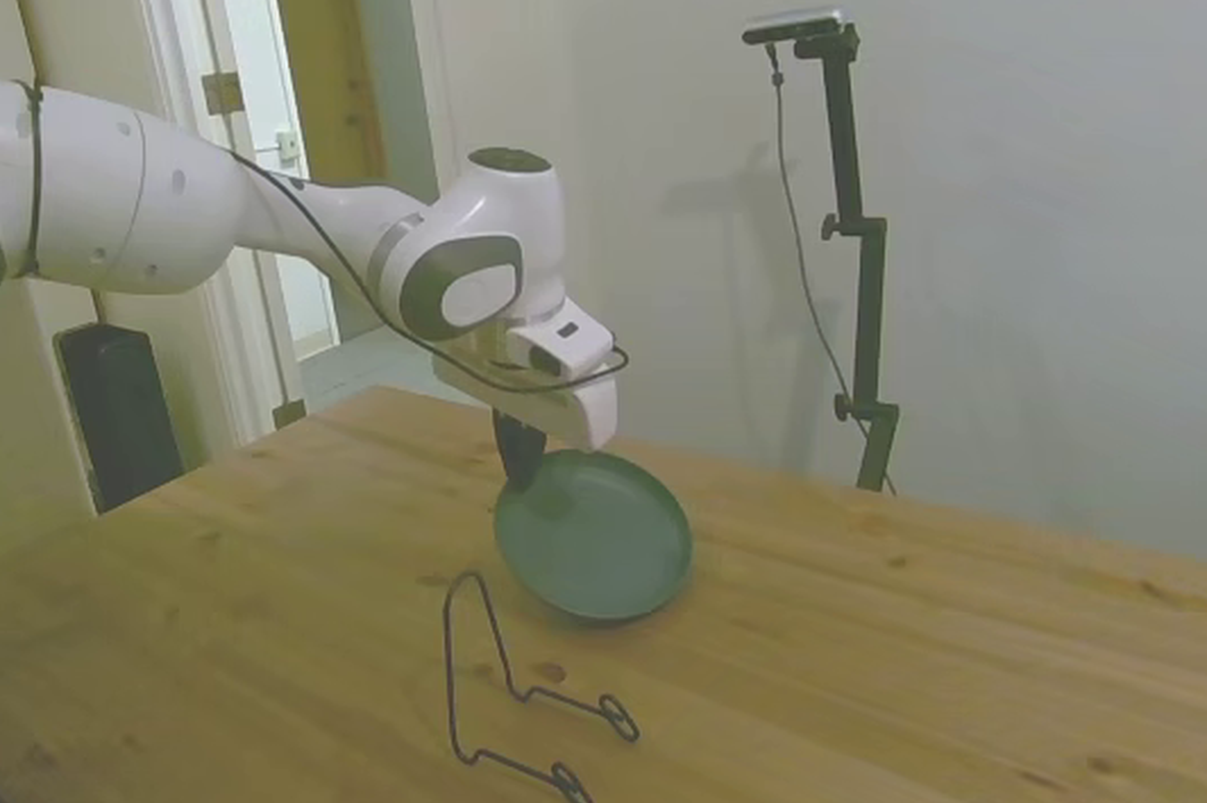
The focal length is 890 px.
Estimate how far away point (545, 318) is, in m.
0.754
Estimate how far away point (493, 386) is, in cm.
83.2
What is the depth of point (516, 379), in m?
0.810
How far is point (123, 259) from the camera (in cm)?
49.8
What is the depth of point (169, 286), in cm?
52.9
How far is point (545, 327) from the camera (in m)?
0.756
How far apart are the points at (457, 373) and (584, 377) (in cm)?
15.7
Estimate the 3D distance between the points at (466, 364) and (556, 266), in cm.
15.8
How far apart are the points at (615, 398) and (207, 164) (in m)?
0.406
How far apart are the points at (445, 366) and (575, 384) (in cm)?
17.0
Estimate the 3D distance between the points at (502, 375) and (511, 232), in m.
0.172
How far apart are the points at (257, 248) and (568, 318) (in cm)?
26.5
